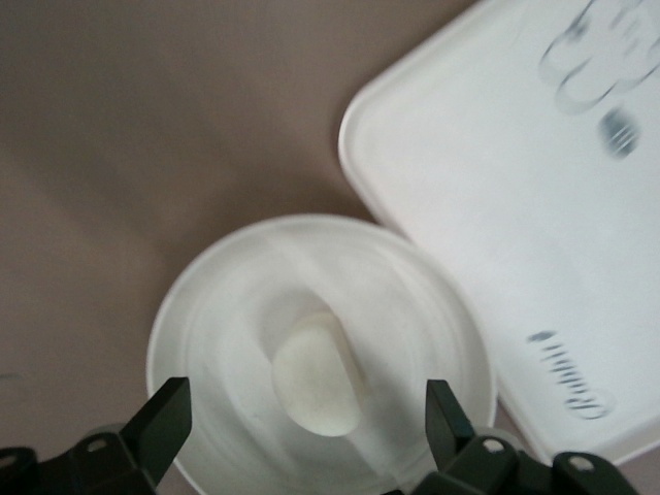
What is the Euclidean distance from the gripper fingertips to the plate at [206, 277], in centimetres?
approximately 9.7 cm
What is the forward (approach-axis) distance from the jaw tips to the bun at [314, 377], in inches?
approximately 2.5 in
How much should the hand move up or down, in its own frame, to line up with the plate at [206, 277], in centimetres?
up by 4.2 cm
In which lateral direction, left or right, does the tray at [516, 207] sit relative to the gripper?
right
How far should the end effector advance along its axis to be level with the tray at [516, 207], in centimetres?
approximately 7.2 cm
